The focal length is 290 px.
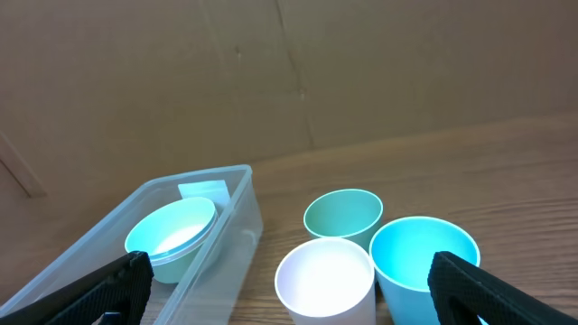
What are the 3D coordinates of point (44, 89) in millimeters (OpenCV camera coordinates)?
(-580, -172, 696)

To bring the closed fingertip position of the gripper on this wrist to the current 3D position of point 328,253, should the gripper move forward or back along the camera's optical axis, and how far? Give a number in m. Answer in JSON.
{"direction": "forward", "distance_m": 0.151}

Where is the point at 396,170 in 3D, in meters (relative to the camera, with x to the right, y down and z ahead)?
(0.183, 0.015, 0.488)

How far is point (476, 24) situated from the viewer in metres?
0.486

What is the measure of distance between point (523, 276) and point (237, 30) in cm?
55.5

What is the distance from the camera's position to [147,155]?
2.394 feet

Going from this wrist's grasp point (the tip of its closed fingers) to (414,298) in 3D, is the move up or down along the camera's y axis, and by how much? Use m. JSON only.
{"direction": "down", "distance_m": 0.058}

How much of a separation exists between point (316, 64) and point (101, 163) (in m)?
0.616

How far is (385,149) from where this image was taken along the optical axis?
565 millimetres

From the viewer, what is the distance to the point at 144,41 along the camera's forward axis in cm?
60.0

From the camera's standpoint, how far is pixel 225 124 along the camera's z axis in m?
0.652

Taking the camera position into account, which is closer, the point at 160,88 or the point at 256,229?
the point at 256,229

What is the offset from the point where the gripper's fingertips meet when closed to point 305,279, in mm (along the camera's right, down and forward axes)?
(16, 60, 140)

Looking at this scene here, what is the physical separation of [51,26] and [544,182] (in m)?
0.923

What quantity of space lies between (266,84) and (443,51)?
330mm

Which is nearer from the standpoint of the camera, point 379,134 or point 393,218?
point 393,218

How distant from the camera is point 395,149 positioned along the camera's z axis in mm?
555

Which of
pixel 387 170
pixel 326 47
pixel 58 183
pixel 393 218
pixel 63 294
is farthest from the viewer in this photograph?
pixel 58 183

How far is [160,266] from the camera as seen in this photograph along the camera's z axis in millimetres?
346

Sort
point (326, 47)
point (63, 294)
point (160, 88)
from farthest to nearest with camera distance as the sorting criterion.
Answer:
point (160, 88) → point (326, 47) → point (63, 294)

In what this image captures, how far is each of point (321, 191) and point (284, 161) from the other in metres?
0.171

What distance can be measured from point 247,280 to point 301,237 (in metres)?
0.090

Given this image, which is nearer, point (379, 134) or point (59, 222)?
point (379, 134)

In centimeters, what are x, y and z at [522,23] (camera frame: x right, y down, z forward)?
(38.6, -22.4, 47.4)

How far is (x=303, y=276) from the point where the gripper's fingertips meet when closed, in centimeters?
15.4

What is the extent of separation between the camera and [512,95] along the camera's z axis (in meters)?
0.523

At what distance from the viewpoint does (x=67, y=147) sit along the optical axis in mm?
765
